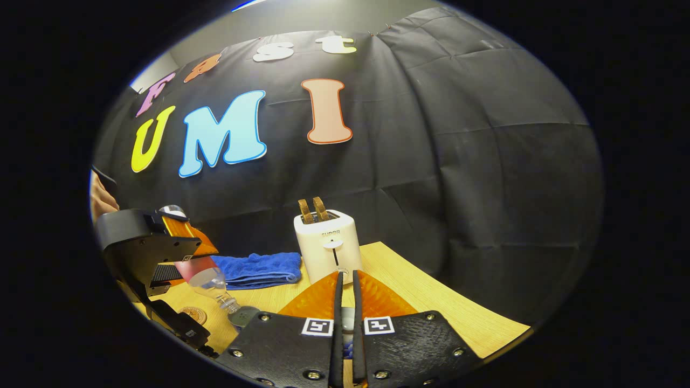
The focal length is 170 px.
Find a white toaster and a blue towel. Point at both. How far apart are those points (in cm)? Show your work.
White toaster: at (326, 237), depth ≈ 31.5 cm
Blue towel: at (257, 271), depth ≈ 36.7 cm
Gap in the image plane ≈ 23.1 cm
Depth gap = 36.7 - 31.5 = 5.2 cm
Total distance = sqrt(gap in the image plane^2 + depth gap^2) = sqrt(23.1^2 + 5.2^2) = 23.7 cm
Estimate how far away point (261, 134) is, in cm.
47.4
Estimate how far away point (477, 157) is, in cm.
36.8
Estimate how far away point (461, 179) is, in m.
0.41
